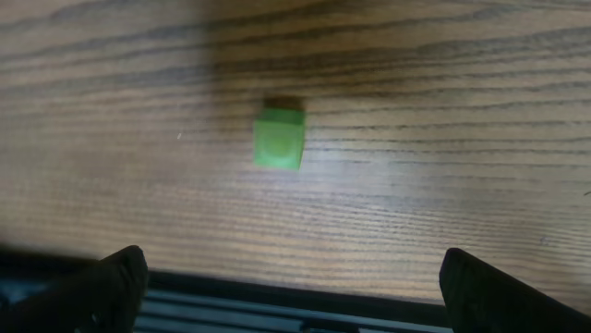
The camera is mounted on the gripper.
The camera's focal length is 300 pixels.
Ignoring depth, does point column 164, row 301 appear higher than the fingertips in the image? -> No.
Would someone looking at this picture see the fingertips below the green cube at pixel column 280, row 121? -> Yes.
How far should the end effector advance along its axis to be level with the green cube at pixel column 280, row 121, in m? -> Roughly 0.077m.
